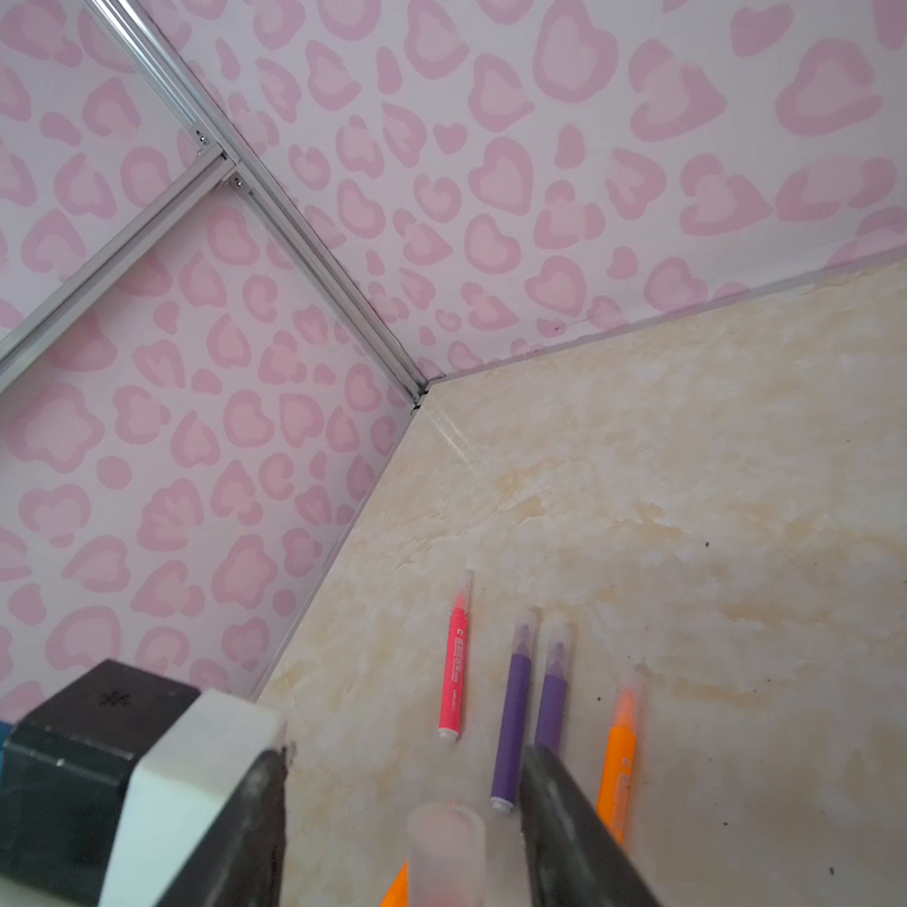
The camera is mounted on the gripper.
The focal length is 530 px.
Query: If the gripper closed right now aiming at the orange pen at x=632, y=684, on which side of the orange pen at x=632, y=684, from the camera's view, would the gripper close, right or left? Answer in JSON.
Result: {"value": "left"}
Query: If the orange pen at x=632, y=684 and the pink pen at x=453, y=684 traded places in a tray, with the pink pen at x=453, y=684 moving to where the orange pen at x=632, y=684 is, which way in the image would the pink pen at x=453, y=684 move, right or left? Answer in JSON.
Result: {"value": "right"}
